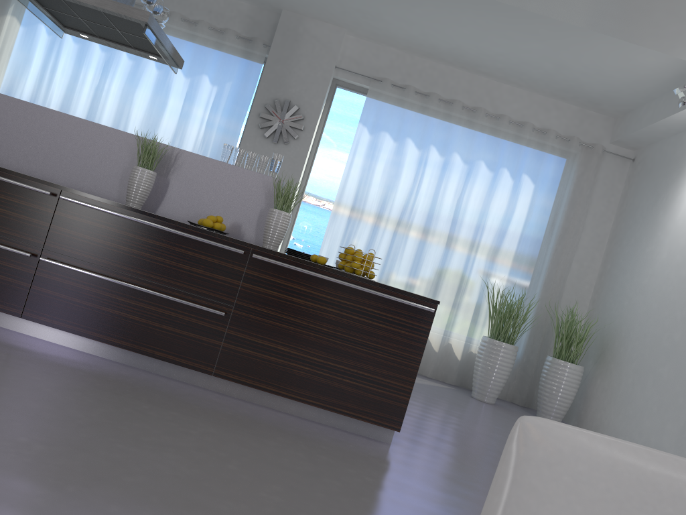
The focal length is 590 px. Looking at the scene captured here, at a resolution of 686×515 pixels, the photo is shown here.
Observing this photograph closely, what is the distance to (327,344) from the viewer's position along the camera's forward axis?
3304 millimetres

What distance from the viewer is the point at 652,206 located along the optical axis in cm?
612

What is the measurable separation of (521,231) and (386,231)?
154 centimetres

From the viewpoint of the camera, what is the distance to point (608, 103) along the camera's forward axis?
657 centimetres

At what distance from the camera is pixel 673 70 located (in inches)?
213

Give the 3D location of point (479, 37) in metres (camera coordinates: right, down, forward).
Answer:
(1.37, -2.20, 5.95)

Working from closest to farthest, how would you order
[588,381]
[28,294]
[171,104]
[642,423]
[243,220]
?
[28,294] < [243,220] < [642,423] < [588,381] < [171,104]

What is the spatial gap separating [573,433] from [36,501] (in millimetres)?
1751

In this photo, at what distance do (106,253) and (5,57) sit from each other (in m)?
4.77

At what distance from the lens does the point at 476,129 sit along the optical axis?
6.76 metres

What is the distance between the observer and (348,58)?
6862mm

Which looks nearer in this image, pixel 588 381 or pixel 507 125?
pixel 588 381

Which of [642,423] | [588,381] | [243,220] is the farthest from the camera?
[588,381]

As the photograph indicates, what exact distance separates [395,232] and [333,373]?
11.8 feet

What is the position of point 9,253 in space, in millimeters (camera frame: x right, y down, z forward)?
(-1839, -20, 3272)

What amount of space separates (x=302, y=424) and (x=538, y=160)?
15.7 feet

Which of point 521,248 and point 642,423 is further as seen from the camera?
point 521,248

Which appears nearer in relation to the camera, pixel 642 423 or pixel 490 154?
pixel 642 423

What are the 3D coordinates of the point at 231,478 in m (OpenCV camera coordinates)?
(-0.41, 0.81, 2.19)

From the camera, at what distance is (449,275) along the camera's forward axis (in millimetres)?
6787

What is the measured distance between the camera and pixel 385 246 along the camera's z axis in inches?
265

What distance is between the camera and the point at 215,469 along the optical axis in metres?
2.23

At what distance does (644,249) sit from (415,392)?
2788 millimetres
